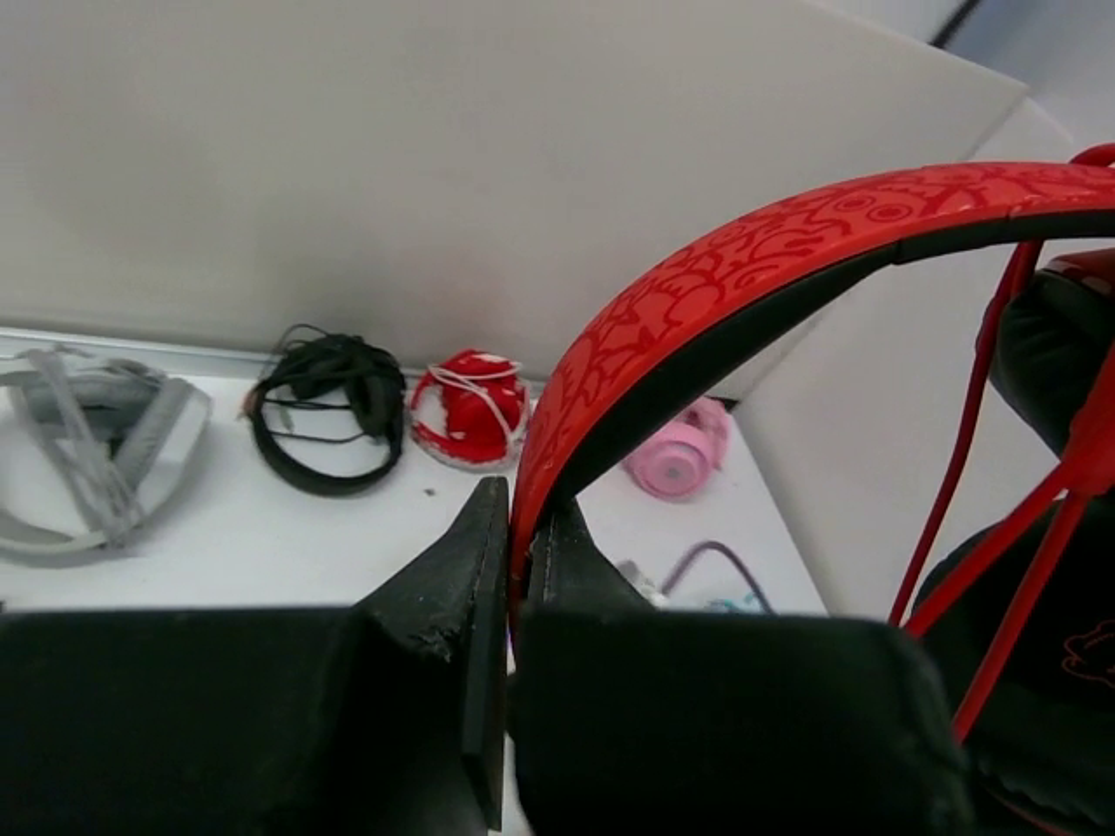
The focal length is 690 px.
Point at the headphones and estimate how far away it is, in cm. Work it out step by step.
Location: (671, 465)
Opposite edges: (645, 488), (728, 417)
Apparent size = √((728 − 645)² + (488 − 417)²) = 109 px
Physical size ≈ 14.8 cm
Depth = focal length × physical size / apparent size = 690 × 14.8 / 109 = 93.7 cm
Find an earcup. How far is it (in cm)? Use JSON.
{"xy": [1042, 735], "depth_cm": 15.1}
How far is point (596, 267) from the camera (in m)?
0.812
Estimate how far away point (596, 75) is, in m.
0.611
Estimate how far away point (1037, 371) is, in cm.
12.9
